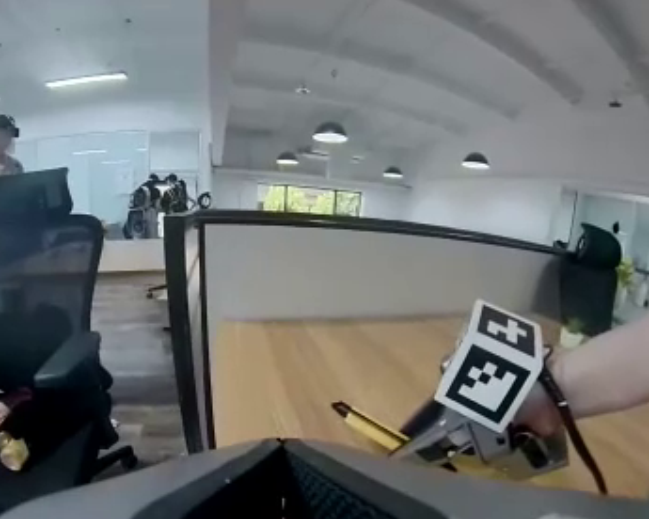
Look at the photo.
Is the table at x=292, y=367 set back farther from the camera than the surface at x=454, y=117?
No.
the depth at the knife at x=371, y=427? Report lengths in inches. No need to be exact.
11 inches.
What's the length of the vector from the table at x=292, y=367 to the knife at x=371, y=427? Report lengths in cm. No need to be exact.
22 centimeters.
